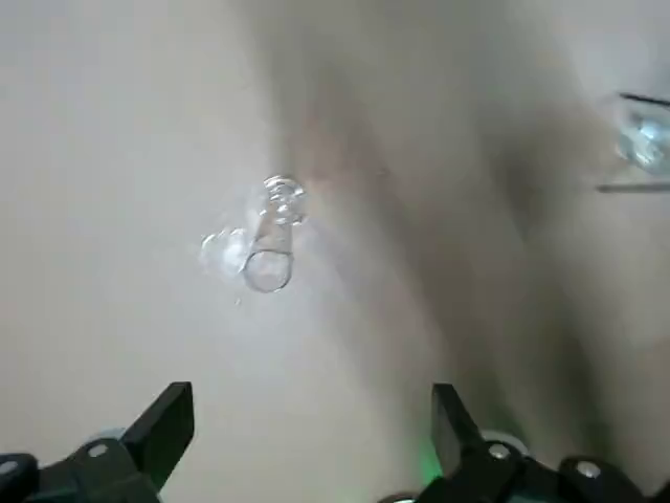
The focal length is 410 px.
Find the distance between the surface at column 293, row 459 and the camera. Answer in a sentence. I'd estimate 615 millimeters.
Distance between the surface at column 602, row 90 and the surface at column 354, row 456 please
Tell me briefly. About 604 millimeters apart.
How far into the scene is the surface at column 329, row 312, counting from the camera? Tell me briefly. Looks like 543 millimeters.
What's the straight distance from the surface at column 297, row 441 over to the surface at column 424, row 108? Tell me briefly. About 495 millimeters apart.
I'd like the distance from the camera to the surface at column 297, row 441. Tell me briefly. Maybe 605 millimeters.
